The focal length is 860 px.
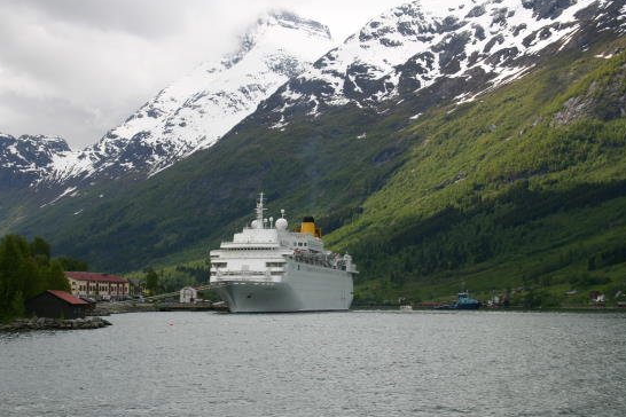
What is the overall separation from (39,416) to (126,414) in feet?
18.0

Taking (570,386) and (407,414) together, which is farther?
(570,386)

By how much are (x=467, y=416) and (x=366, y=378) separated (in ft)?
62.2

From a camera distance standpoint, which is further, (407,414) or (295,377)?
(295,377)

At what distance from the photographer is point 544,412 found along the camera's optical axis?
58.8m

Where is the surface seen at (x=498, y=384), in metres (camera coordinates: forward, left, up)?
(72.06, -15.35, -14.61)

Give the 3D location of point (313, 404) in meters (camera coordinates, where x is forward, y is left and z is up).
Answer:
(61.11, -0.04, -13.91)

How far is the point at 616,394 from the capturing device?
66544mm

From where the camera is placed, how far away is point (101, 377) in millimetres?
73861

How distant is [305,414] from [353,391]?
35.7ft

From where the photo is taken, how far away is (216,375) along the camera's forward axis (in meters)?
76.3

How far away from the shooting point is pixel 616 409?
197ft

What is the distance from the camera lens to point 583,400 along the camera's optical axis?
63.8m

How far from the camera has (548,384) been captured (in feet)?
237

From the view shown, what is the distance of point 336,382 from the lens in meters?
72.7

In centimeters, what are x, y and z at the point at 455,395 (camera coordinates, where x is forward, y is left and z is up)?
(6576, -1081, -1422)

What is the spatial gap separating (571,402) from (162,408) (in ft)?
95.8

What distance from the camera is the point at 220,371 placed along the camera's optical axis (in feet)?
259

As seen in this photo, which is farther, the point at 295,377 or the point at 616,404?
the point at 295,377

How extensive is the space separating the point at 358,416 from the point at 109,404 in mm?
17285

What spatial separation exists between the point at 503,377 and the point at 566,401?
13319 millimetres
